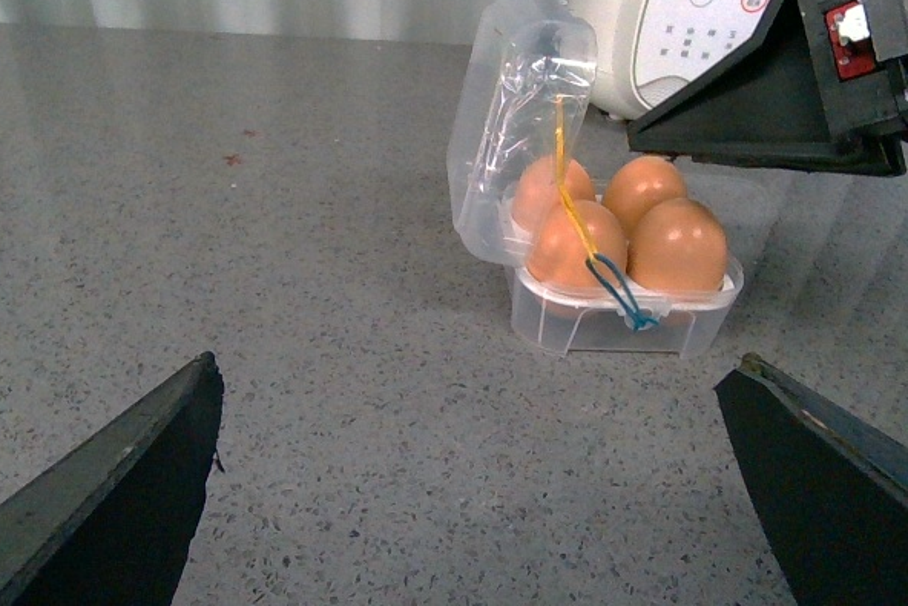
Query: To center the gripper on the egg at pixel 678,249, go left or right?
Result: right
Query: What is the projected distance from the fingertips to the egg at pixel 678,249 along the approach direction?
Result: 139 millimeters
